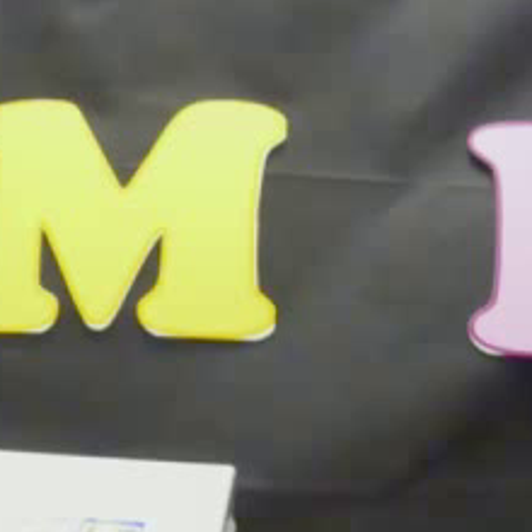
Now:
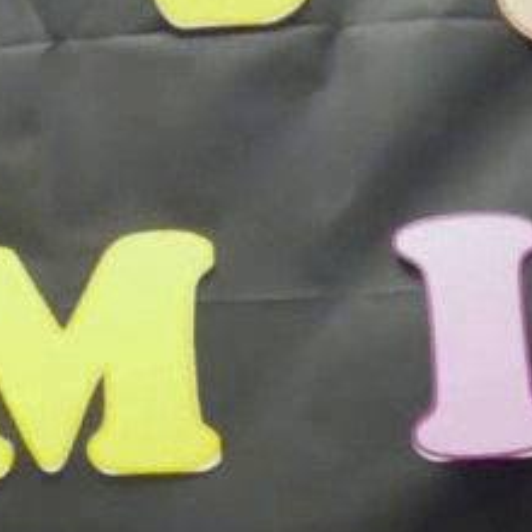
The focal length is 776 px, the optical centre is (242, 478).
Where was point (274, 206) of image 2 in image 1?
[353, 91]
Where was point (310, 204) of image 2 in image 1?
[390, 94]
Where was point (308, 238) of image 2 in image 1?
[384, 125]
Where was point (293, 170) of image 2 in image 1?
[376, 60]
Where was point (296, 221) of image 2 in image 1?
[373, 108]
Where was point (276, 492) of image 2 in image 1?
[328, 367]
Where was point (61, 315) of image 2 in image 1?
[123, 173]
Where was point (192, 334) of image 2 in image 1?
[257, 204]
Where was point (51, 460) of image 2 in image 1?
[98, 317]
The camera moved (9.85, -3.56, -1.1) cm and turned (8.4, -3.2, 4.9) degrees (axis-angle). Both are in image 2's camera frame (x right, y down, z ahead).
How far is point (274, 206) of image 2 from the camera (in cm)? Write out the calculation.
Match in image 1: (353, 91)
Lens distortion: too large to triangulate
Depth by eye ≈ 85.1 cm
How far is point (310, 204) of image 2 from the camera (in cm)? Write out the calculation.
Match in image 1: (390, 94)
Lens distortion: too large to triangulate
Depth by eye ≈ 84.5 cm
